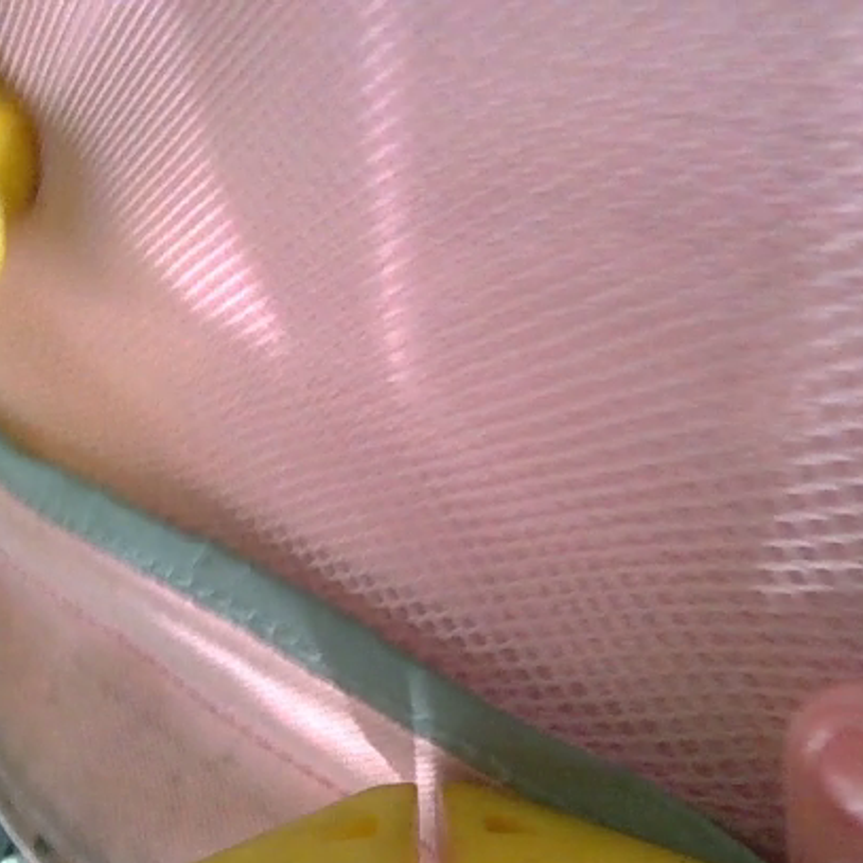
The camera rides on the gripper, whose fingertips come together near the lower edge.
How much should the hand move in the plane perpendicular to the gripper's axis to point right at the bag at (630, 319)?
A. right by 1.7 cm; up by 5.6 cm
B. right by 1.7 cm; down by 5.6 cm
A. right by 1.7 cm; up by 5.6 cm
